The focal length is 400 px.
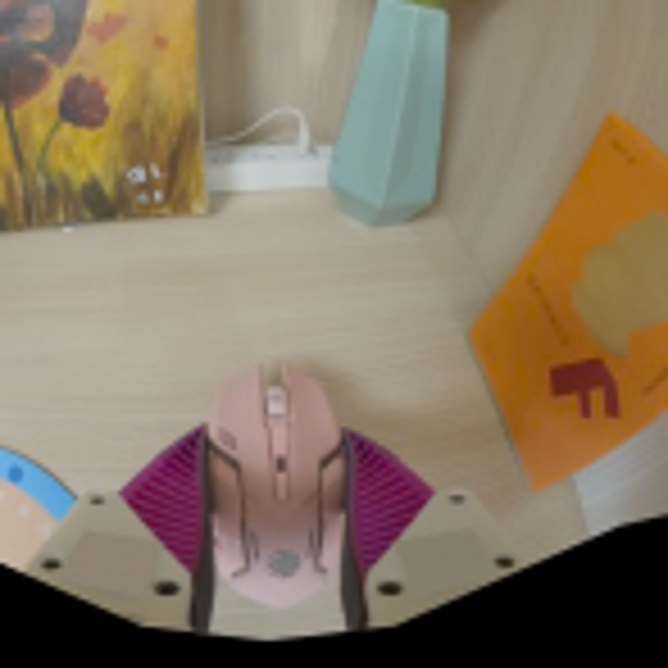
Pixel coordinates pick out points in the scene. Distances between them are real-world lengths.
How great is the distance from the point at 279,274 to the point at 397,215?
12.0cm

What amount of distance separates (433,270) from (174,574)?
0.31m

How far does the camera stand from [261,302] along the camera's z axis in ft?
0.93

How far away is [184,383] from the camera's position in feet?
0.77

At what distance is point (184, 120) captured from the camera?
0.26 metres

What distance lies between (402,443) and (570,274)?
14.0 centimetres

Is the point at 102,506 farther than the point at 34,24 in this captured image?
No

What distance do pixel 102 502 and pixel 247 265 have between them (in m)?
0.23

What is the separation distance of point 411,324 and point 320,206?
146mm

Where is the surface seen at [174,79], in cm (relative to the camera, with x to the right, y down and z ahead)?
(-11.2, -18.6, 23.2)

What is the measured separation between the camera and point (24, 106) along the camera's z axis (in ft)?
0.67

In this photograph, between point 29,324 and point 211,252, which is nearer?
point 29,324

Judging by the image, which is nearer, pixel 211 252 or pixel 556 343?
pixel 556 343

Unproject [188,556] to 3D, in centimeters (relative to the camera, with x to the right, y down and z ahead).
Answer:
(-3.2, 5.5, 7.9)

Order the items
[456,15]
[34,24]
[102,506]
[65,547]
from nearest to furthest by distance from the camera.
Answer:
1. [65,547]
2. [102,506]
3. [34,24]
4. [456,15]

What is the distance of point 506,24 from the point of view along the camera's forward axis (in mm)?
216

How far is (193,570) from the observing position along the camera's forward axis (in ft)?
0.24

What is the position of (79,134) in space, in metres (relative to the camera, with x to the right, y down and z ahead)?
(-0.197, -0.155, 0.236)

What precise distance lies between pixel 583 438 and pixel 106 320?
320 mm

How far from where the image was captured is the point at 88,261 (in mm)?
278

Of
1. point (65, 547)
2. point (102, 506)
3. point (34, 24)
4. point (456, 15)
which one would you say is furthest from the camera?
point (456, 15)

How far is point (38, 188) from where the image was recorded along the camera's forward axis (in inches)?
10.04

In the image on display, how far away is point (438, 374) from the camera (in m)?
0.27
